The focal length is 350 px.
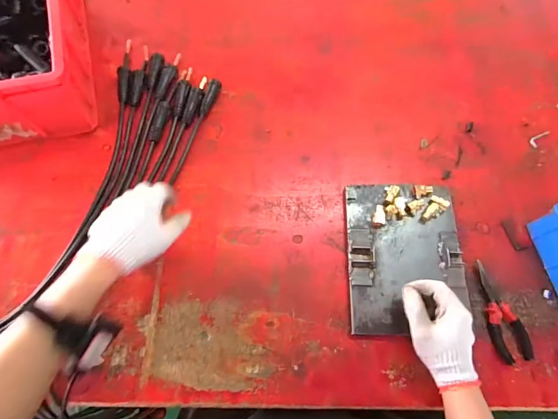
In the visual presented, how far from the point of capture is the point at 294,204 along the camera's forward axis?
2.053 ft

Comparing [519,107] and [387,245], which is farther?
[519,107]

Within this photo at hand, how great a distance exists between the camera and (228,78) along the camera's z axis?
696 millimetres

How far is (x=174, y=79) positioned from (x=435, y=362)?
0.663 meters

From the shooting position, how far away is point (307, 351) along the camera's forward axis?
1.753 ft

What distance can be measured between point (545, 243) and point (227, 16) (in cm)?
77.4

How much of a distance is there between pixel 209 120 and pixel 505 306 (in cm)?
60.1

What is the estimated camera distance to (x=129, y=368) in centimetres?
51.8

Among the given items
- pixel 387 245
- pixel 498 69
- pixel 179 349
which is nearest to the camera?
pixel 179 349

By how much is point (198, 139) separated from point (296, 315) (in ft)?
1.189

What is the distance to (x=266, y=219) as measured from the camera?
2.005ft

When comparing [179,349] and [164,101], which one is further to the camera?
[164,101]

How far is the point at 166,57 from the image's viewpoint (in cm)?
71.4

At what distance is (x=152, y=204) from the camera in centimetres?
47.2

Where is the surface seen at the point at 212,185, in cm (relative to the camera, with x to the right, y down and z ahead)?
(-12.0, -4.4, 63.0)

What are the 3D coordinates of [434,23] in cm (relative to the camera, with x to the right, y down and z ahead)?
(35.6, -42.6, 80.0)

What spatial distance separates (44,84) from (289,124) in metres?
0.404

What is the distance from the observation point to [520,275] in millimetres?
591

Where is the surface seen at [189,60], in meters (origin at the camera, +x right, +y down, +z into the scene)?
(-0.182, -0.304, 0.713)

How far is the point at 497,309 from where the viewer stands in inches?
21.75

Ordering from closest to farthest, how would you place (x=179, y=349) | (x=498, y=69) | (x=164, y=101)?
(x=179, y=349), (x=164, y=101), (x=498, y=69)

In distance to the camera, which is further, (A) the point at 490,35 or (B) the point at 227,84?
(A) the point at 490,35

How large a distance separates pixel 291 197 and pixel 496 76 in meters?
0.528
